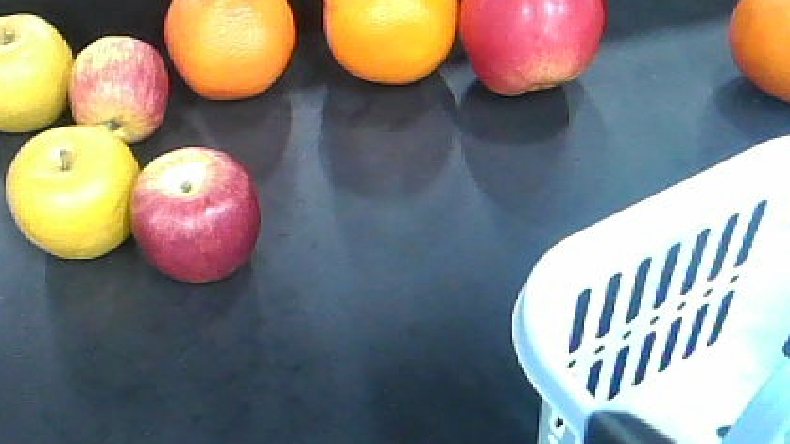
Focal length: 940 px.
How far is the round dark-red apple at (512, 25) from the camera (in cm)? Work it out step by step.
Real span ≈ 9.3 cm
Endpoints: (459, 37), (604, 6)
Span in the image = sqrt((604 - 459)^2 + (37 - 6)^2) = 148 px
Depth = focal length * real span / span in the image = 940 * 9.3 / 148 = 59.1 cm
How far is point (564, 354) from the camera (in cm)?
36.9
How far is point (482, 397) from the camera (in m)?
0.508
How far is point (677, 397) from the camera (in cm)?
48.8
